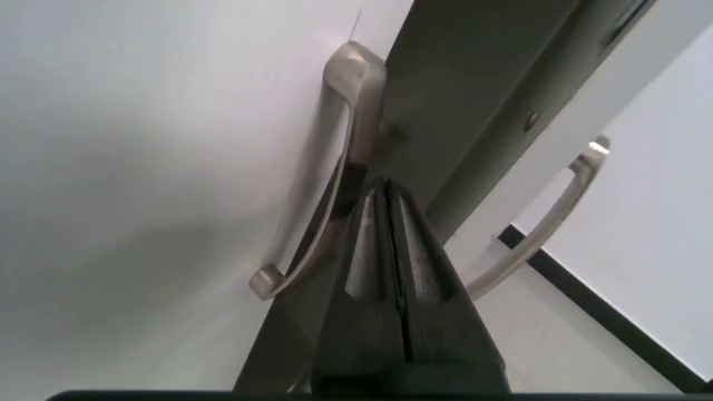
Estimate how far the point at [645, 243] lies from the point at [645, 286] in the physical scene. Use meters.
0.132

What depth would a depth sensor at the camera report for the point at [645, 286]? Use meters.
1.027

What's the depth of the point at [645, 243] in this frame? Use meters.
1.004

